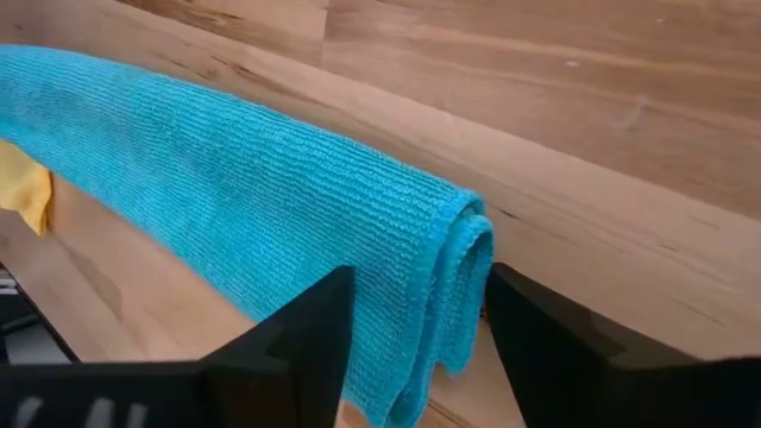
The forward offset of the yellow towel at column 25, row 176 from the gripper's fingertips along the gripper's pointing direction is 18.5 centimeters.
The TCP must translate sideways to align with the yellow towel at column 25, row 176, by 28.5 centimeters left.
